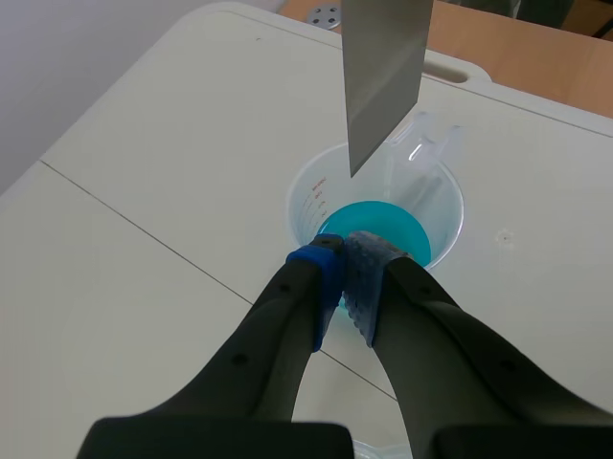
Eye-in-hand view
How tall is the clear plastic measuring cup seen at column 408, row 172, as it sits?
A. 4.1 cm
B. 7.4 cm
B
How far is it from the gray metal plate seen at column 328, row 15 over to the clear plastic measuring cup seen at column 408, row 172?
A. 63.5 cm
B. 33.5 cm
A
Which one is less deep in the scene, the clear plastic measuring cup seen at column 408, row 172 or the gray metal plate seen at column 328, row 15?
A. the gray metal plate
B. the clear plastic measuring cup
B
